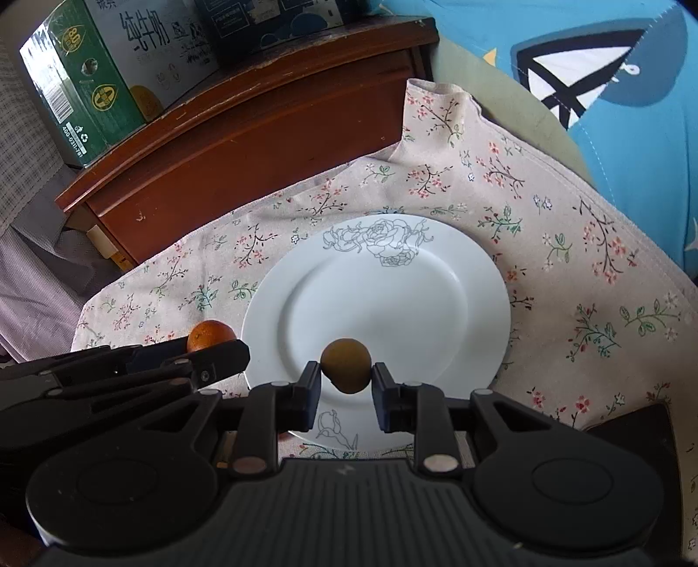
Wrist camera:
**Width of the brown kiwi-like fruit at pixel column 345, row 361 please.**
0.022 m

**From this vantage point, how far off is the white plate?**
0.250 m

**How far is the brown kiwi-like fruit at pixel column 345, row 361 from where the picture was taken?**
0.140 m

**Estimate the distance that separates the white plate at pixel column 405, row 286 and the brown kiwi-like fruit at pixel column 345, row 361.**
0.125 m

